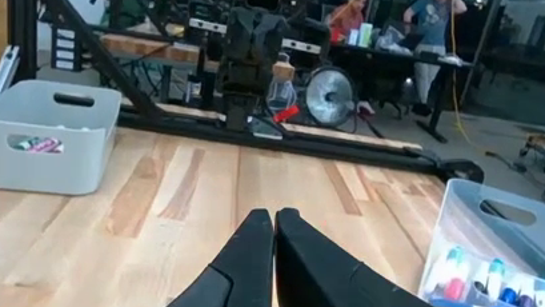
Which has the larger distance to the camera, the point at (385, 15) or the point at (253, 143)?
point at (385, 15)
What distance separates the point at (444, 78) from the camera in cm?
418.2
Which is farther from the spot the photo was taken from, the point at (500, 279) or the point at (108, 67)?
point at (108, 67)
